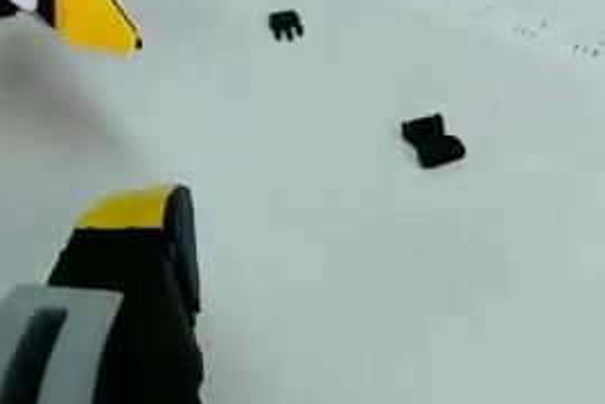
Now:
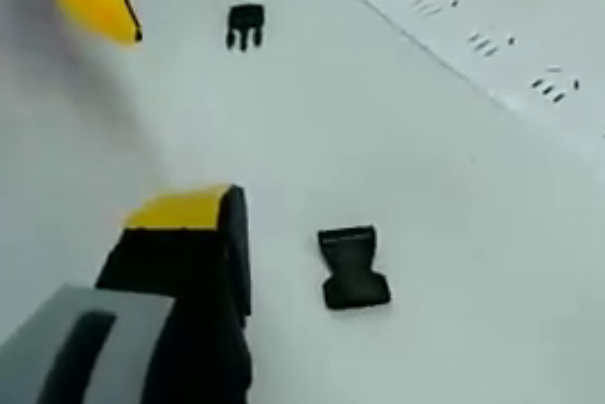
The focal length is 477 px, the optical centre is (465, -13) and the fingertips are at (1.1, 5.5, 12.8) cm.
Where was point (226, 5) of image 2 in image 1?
[262, 16]
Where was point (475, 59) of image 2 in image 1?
[474, 22]
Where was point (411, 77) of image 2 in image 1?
[432, 37]
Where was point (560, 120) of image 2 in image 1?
[553, 49]
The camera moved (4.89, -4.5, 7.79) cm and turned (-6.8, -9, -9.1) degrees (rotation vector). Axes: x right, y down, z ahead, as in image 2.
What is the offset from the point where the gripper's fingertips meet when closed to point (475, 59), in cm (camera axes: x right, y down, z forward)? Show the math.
Match in image 1: (474, 22)
Lens distortion: small
Corrected for the turn = (474, 22) rotated by (6.8, 9, 9.1) degrees = (548, -27)
Parallax in y = -27 - 59 = -86 px
Pixels from centre = -27 - (-13) = -14 px
Depth = (focal length · move down - pixels from centre · move ahead) / parallax = (477 · (-4.5) - (-14) · 7.79) / (-86) = (-2146.5 - (-109.06)) / (-86) = -2037.44 / (-86) = 23.7 cm
Right of the camera = (x - centre x) · depth / focal length = (475 - 465) · 23.7 / 477 = 0.5 cm
Down from the camera = (y - centre y) · depth / focal length = (59 - (-13)) · 23.7 / 477 = 3.6 cm
From the fingertips = (right, down, depth) - fingertips = (0.5, 3.6, 23.7) - (1.1, 5.5, 12.8) = (-0.6, -1.9, 10.9) cm
Between the fingers? no
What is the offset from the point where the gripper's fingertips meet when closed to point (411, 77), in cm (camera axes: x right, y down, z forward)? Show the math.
Match in image 1: (432, 37)
Lens distortion: small
Corrected for the turn = (432, 37) rotated by (6.8, 9, 9.1) degrees = (504, -20)
Parallax in y = -20 - 77 = -97 px
Pixels from centre = -20 - (-13) = -7 px
Depth = (focal length · move down - pixels from centre · move ahead) / parallax = (477 · (-4.5) - (-7) · 7.79) / (-97) = (-2146.5 - (-54.53)) / (-97) = -2091.97 / (-97) = 21.6 cm
Right of the camera = (x - centre x) · depth / focal length = (411 - 465) · 21.6 / 477 = -2.4 cm
Down from the camera = (y - centre y) · depth / focal length = (77 - (-13)) · 21.6 / 477 = 4.1 cm
From the fingertips = (right, down, depth) - fingertips = (-2.4, 4.1, 21.6) - (1.1, 5.5, 12.8) = (-3.5, -1.4, 8.8) cm
Between the fingers? no
